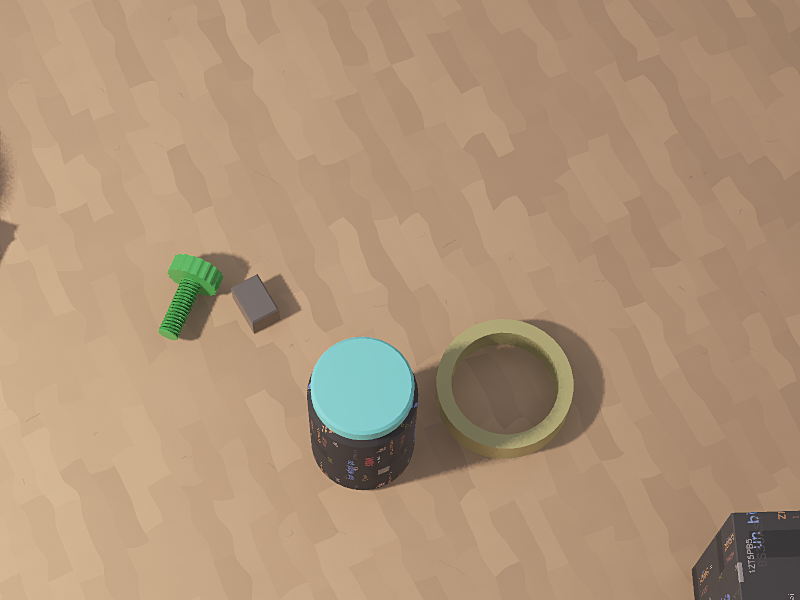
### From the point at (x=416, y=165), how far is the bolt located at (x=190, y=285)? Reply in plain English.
Straight line: 0.20 m.

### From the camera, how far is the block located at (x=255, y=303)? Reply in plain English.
It's 1.31 m away.

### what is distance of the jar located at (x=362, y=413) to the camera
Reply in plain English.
It's roughly 1.17 m from the lens.

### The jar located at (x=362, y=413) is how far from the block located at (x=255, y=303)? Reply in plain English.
0.17 m

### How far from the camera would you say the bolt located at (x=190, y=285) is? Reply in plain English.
1.31 m or so.

